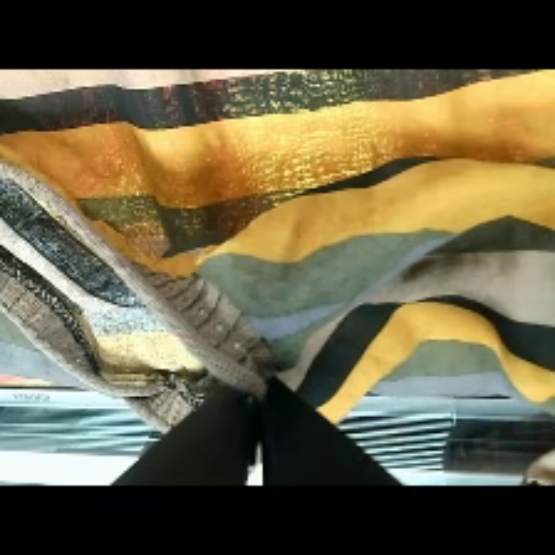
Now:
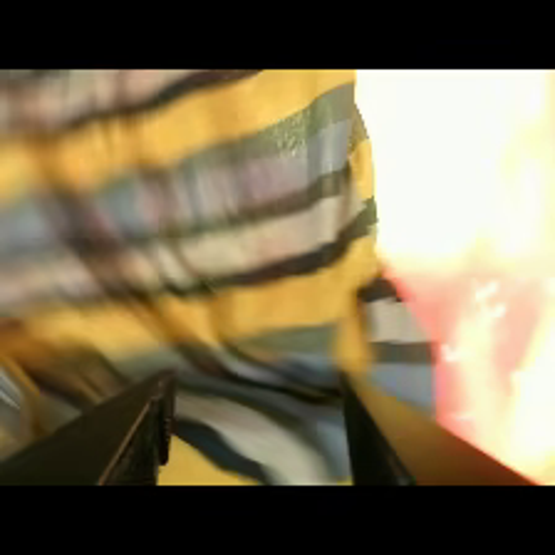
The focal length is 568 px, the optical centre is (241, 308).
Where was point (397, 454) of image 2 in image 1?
on the gripper
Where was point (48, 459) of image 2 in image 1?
on the gripper
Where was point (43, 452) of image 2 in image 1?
on the gripper
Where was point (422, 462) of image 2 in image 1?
on the gripper
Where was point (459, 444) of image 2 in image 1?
on the gripper
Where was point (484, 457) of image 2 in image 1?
on the gripper
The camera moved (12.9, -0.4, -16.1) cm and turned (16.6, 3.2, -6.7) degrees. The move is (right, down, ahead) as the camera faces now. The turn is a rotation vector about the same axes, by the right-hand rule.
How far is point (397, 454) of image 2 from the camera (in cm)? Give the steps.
Match in image 1: it moves with the camera, so can't triangulate
Depth: about 16.5 cm
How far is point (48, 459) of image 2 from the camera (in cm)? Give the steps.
Match in image 1: it moves with the camera, so can't triangulate
Depth: about 12.8 cm
